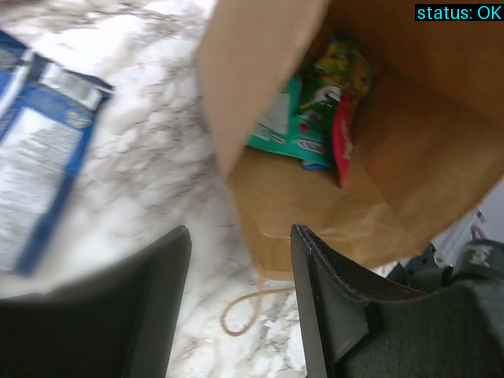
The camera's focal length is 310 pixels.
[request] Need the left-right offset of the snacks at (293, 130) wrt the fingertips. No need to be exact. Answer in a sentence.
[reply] In the left-right direction, the snacks at (293, 130) is displaced from the claw by 6 cm to the right.
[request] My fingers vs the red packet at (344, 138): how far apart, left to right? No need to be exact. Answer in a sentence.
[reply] With respect to the gripper tips, the lateral displacement of the red packet at (344, 138) is 12 cm to the right.
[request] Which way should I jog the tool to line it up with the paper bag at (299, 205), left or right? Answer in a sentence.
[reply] Relative to the end effector, the paper bag at (299, 205) falls on the right.
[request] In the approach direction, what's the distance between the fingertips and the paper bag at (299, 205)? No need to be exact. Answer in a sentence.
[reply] Counting only the direction the gripper points, the paper bag at (299, 205) is ahead of the jaw tips by 14 cm.
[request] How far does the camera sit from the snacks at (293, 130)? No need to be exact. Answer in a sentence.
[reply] The z-distance from the camera to the snacks at (293, 130) is 40 cm.
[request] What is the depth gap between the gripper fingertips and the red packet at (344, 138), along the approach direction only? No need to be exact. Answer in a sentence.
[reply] Only counting the approach direction, the red packet at (344, 138) is forward of the fingertip plane by 21 cm.
